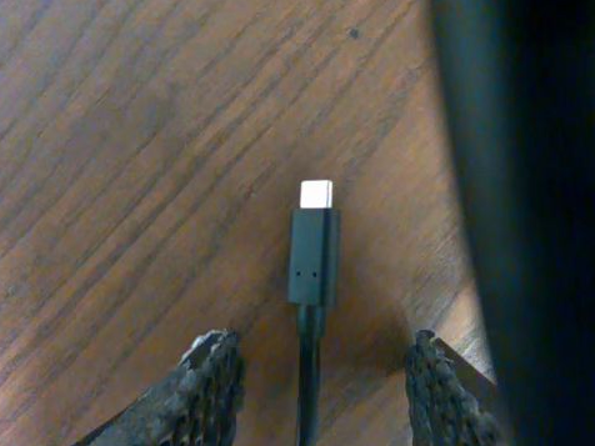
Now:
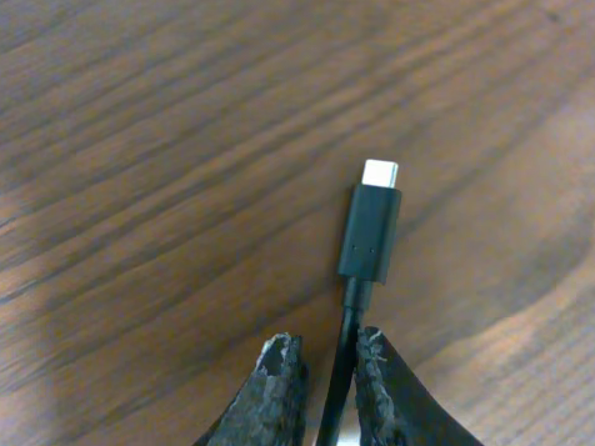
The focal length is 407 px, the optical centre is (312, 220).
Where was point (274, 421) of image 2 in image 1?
on the gripper
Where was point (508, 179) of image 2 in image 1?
[355, 217]
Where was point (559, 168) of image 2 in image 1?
[410, 181]
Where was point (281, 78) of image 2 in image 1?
[87, 214]
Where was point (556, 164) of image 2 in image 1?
[405, 179]
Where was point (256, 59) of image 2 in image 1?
[58, 206]
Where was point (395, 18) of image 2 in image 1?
[177, 105]
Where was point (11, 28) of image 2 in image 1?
out of view
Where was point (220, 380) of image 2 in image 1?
out of view
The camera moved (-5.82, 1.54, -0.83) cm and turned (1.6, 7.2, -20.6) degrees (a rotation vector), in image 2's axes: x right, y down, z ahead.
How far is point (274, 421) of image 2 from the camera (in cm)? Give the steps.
Match in image 1: it moves with the camera, so can't triangulate
Depth: about 7.1 cm
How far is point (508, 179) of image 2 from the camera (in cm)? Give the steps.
Match in image 1: (355, 217)
Lens distortion: small
Without the rotation = (355, 217) rotated by (-1.6, -7.2, 20.6) degrees = (301, 234)
Parallax in x = 301 - 508 = -207 px
Pixels from centre = 301 - 312 = -11 px
Depth = (focal length * move right - pixels from centre * move ahead) / parallax = (407 * (-5.82) - (-11) * (-0.83)) / (-207) = (-2368.74 - 9.13) / (-207) = -2377.87 / (-207) = 11.5 cm
